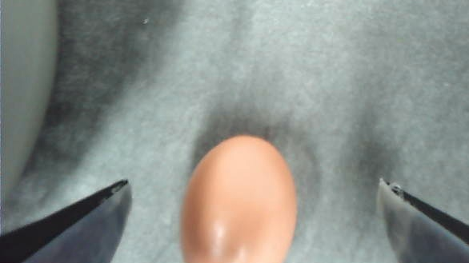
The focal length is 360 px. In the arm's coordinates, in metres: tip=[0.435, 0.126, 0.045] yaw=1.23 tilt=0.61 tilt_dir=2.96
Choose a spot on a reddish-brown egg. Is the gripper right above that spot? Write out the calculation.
Reddish-brown egg: pixel (239, 217)
Going straight down, the gripper lands at: (262, 190)
Error right in the picture ≈ -0.007 m
Error up in the picture ≈ -0.010 m
Picture right, in the arm's axes = (cos(yaw), sin(yaw)) = (cos(1.23), sin(1.23)) = (0.334, 0.942)
Picture up, in the arm's axes = (-sin(yaw), cos(yaw)) = (-0.942, 0.334)
Move = error right × picture right + error up × picture up = -0.007 × (0.334, 0.942) + (-0.010) × (-0.942, 0.334) = (0.007, -0.010) m
Goal = tip + move = (0.435, 0.126) + (0.007, -0.010) = (0.442, 0.116) m
Distance to move = √(0.007² + (-0.010)²) = 0.012 m
Lined up (within 0.02 m)? 0.012 < 0.02, so yes
